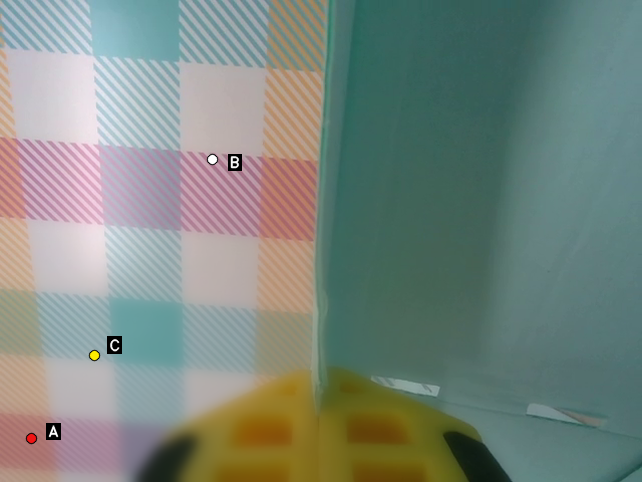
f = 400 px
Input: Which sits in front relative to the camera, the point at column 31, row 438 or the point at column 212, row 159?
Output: point at column 212, row 159
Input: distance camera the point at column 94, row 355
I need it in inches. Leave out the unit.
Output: 19.1
